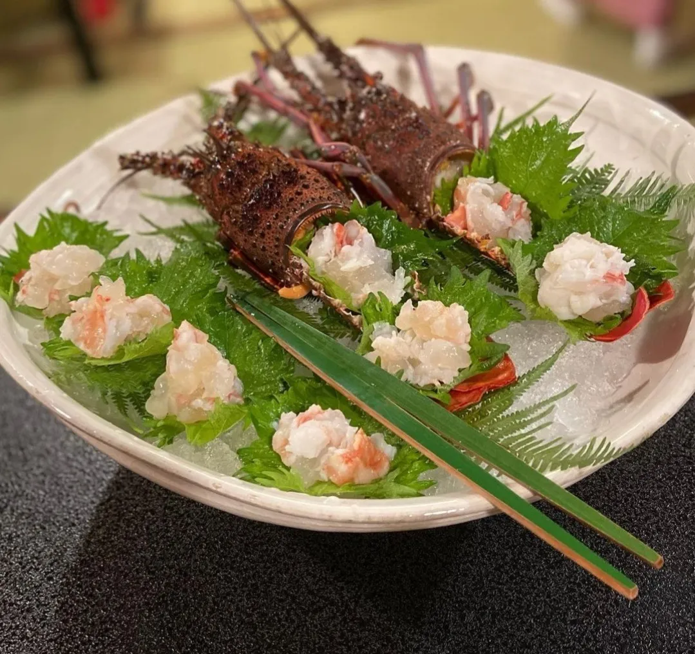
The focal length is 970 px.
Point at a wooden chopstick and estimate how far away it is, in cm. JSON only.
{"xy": [468, 438], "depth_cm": 39.0}
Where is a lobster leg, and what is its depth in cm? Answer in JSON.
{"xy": [275, 104], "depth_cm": 60.4}
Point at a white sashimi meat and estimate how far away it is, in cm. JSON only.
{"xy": [331, 447], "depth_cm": 40.4}
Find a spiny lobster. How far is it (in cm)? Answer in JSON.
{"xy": [272, 218], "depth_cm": 49.5}
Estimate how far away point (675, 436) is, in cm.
45.9
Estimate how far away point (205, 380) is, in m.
0.429
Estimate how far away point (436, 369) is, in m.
0.418
